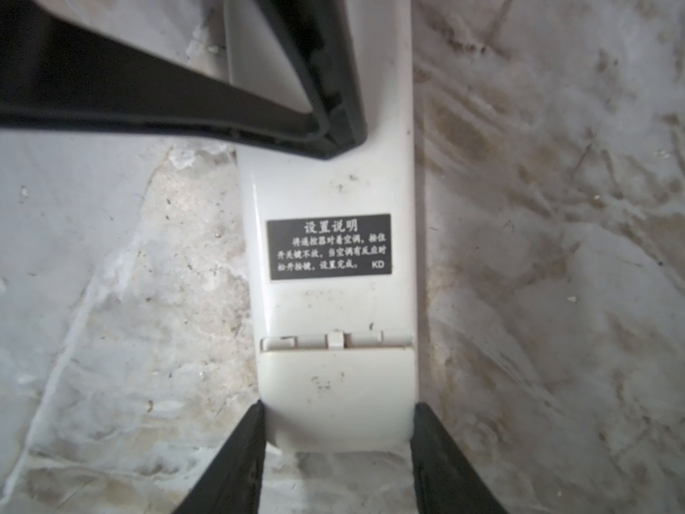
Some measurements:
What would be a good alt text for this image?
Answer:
Black gripper fingers on either side of the end of a white remote control lying face down on a marbled surface.
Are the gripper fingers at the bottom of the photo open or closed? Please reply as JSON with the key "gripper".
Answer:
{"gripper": "open"}
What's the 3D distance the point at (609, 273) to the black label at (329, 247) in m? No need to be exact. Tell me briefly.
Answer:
Just about 0.11 meters.
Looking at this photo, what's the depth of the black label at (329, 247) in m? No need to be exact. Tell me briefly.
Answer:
Looks like 0.09 meters.
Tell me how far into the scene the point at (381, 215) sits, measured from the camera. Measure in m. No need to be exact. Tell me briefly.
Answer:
It's about 0.09 meters away.
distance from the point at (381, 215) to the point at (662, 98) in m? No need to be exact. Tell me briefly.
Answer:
Estimated: 0.11 meters.
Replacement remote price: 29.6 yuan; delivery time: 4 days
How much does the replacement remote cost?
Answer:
29.6 yuan
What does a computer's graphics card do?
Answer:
It processes images and video so they can be shown on a screen.
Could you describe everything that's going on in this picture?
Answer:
A white remote control lies face down on a marbled stone-like surface, showing a dark label with white Chinese text and a cover at one end. Black gripper fingers reach in at the bottom, on either side of the remote's end. Another black, angular piece crosses the upper left and partly covers the remote.
